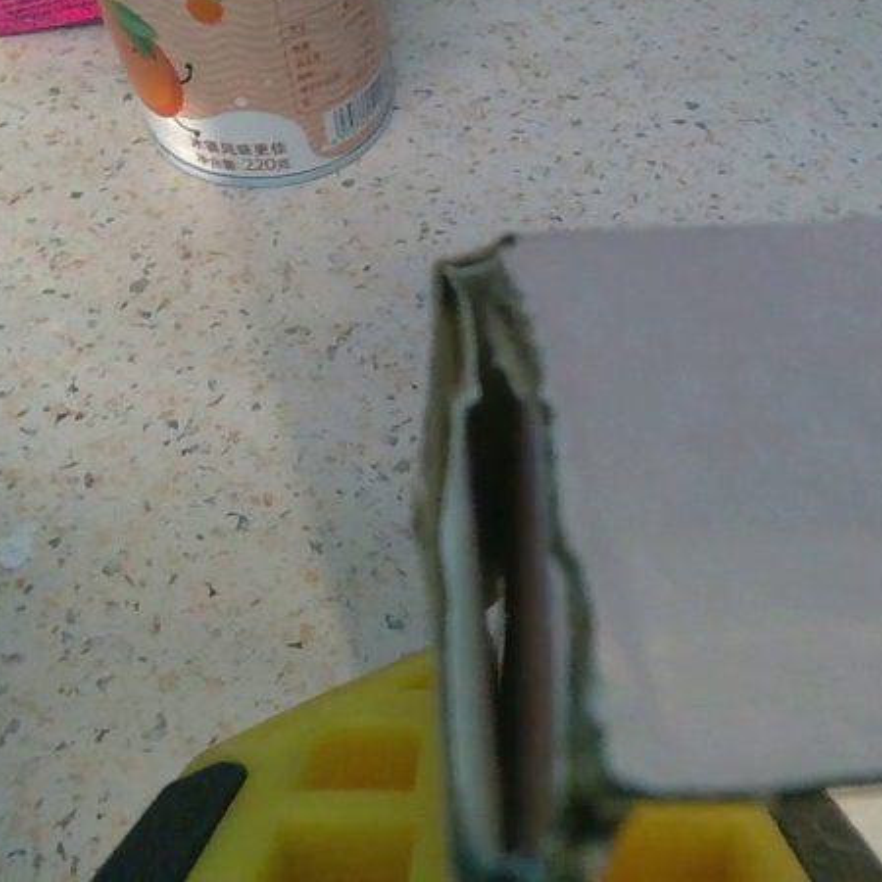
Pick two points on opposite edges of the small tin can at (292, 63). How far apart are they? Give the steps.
Actual size ≈ 6.7 cm
Endpoints: (124, 63), (389, 63)
Size in pixels = 389 - 124 = 265 px
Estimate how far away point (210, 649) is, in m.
0.15
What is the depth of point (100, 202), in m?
0.21
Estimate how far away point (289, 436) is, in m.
0.17
